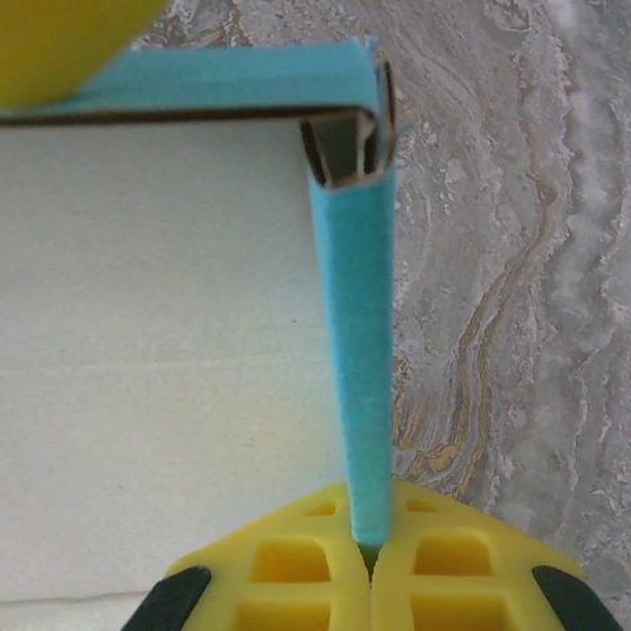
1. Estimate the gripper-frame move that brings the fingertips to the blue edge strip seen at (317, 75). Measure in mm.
left 5 mm, up 72 mm, back 22 mm
